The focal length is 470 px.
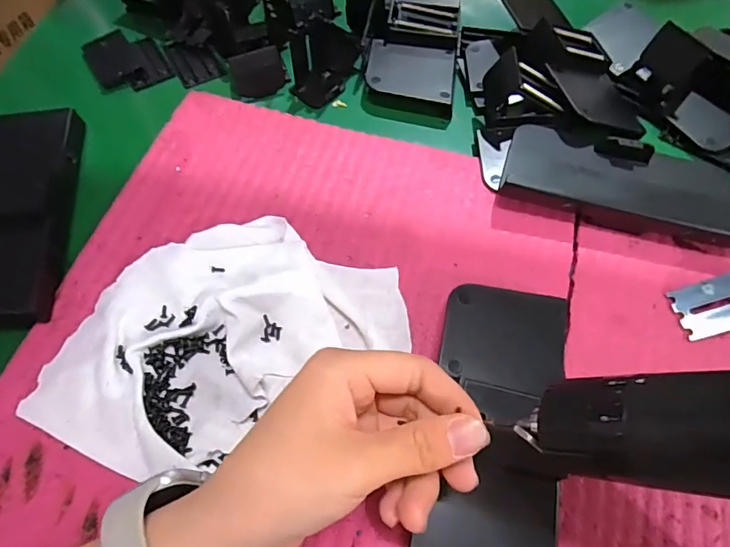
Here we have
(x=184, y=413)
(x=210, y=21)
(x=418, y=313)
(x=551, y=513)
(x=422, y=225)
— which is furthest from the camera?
(x=210, y=21)

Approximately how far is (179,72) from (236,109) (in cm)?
6.8

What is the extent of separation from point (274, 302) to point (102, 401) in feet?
0.359

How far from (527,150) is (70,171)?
1.069 ft

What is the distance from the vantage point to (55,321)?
11.33 inches

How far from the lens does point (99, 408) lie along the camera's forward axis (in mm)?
263

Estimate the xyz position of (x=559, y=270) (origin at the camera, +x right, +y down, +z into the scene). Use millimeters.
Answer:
(129, -2, 312)

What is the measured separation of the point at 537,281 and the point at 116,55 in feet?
1.224

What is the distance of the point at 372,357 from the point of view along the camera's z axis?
0.702ft

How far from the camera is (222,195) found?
1.098ft

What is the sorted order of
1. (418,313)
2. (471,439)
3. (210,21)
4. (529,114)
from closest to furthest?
(471,439) → (418,313) → (529,114) → (210,21)

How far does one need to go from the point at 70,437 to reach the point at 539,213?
322 mm

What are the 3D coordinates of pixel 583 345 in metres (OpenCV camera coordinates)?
(0.135, 0.044, 0.290)

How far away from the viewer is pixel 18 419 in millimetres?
260

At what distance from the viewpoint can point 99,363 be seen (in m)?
0.272

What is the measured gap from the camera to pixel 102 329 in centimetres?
27.9

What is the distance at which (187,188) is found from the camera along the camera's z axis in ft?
1.096

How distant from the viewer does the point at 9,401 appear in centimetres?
26.5

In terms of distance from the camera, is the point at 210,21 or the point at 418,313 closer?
the point at 418,313

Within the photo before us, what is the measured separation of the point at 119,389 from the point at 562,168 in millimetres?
319

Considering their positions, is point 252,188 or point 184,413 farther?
point 252,188

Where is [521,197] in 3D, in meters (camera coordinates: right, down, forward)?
(0.111, -0.054, 0.334)

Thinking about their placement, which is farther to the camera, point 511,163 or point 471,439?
point 511,163
